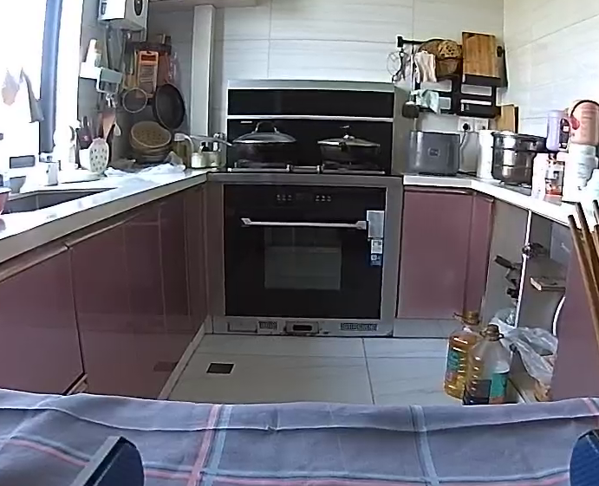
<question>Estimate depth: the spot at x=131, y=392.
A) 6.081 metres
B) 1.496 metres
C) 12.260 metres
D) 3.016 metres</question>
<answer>B) 1.496 metres</answer>
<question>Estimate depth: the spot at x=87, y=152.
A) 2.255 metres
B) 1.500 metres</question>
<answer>A) 2.255 metres</answer>
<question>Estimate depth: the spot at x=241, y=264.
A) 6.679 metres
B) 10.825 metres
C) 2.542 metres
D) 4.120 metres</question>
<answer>C) 2.542 metres</answer>
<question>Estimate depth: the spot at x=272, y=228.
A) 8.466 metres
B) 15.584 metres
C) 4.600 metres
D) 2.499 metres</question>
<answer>D) 2.499 metres</answer>
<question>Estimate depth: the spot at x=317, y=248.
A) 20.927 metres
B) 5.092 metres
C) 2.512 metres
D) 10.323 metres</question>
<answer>C) 2.512 metres</answer>
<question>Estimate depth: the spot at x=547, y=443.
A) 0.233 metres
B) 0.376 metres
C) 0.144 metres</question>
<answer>B) 0.376 metres</answer>
